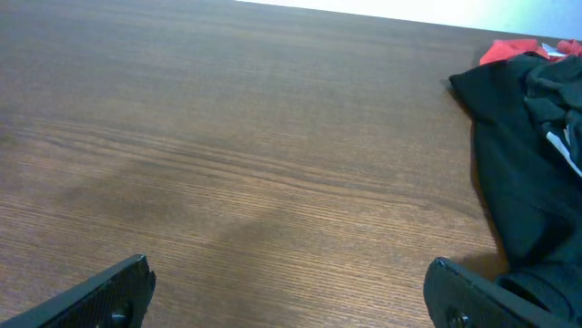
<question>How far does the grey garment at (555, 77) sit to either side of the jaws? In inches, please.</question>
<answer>right by 12.2 in</answer>
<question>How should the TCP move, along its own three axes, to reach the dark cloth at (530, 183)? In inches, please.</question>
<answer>right by 8.6 in; down by 2.2 in; forward by 6.4 in</answer>
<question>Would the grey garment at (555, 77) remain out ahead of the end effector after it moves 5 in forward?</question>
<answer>yes</answer>
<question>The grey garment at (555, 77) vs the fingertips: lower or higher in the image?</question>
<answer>higher</answer>
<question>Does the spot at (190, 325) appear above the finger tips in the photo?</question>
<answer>no</answer>
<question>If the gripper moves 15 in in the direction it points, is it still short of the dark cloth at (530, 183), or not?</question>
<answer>no</answer>
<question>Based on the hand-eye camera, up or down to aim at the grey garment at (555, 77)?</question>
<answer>up</answer>
